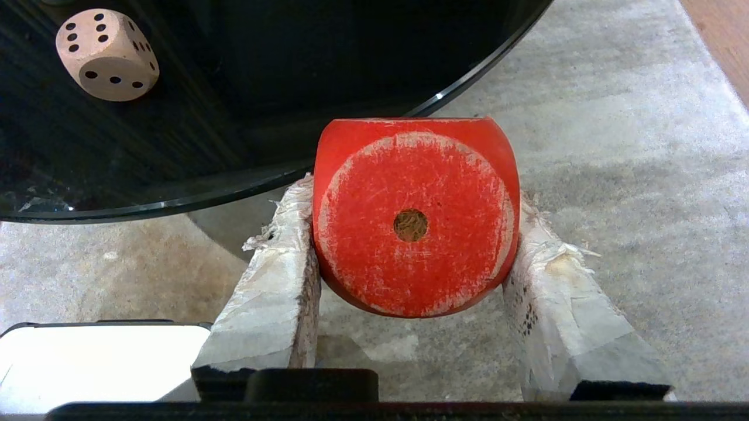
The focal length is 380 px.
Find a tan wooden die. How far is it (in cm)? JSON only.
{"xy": [106, 54], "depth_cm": 26.5}
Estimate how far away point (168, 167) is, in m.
0.28
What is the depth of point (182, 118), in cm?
29.7
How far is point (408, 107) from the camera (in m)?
0.29
